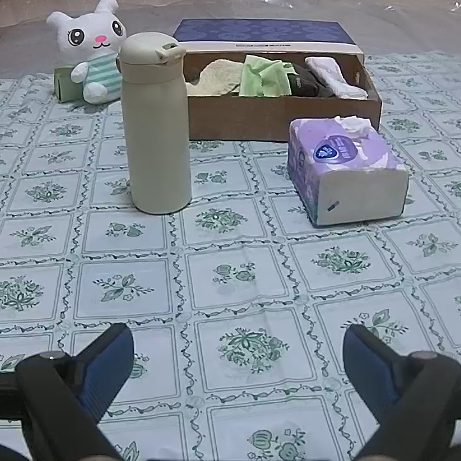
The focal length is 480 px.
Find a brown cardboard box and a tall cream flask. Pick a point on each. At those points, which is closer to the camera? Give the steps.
Brown cardboard box: pixel (214, 117), depth ≈ 61.9 cm
Tall cream flask: pixel (154, 94), depth ≈ 43.6 cm
Comparison: 43.6 < 61.9
Closer: tall cream flask
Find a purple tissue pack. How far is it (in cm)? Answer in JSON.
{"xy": [345, 171], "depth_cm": 45.2}
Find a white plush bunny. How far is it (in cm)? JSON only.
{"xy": [90, 39], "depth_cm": 70.3}
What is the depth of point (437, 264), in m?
0.425
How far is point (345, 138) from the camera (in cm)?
48.2
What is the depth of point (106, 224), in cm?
48.8
